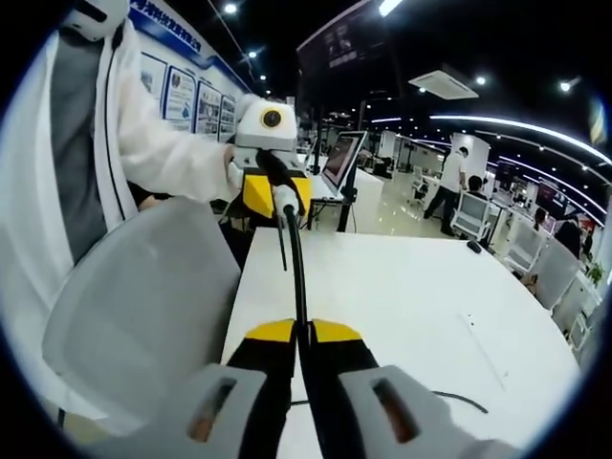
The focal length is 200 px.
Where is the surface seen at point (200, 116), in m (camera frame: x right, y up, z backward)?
(-1.422, 1.553, -2.146)

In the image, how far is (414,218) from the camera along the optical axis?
341.6 centimetres

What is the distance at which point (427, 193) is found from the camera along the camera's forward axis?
144.32 inches

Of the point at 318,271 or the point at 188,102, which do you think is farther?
the point at 188,102

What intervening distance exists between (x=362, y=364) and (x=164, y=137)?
40.5cm

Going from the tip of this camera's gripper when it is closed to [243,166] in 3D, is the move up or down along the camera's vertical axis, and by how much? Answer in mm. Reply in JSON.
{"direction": "up", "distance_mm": 128}

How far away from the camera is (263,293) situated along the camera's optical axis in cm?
44.5

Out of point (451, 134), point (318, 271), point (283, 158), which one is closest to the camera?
point (283, 158)

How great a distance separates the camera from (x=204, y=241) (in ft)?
1.291

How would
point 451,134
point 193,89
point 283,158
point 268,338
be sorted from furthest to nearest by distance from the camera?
point 451,134 > point 193,89 > point 283,158 > point 268,338

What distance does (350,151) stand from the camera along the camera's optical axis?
0.677m

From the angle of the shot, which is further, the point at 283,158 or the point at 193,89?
the point at 193,89

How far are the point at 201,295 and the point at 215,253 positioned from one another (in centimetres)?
11.0

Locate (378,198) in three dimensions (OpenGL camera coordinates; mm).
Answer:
(801, 355, -2103)

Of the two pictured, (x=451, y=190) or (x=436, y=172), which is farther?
(x=436, y=172)

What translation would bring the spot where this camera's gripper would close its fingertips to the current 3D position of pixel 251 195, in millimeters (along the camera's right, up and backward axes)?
(-52, 94, -51)

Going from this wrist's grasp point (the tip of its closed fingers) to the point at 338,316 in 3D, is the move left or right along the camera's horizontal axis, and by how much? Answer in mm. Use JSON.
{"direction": "right", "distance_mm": 67}

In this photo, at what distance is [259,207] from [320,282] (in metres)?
0.375

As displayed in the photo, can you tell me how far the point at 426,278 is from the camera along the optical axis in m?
0.545

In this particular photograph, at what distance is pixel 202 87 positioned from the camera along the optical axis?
193.2cm

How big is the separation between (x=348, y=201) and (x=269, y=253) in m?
0.349

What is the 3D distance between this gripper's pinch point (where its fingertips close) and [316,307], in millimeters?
317

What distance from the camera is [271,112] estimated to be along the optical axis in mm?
217

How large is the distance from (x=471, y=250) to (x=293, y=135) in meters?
1.032

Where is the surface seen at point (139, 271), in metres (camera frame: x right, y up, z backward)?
(-0.244, -0.059, -0.218)

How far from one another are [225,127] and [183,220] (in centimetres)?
357.3

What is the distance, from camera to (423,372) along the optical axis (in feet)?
0.864
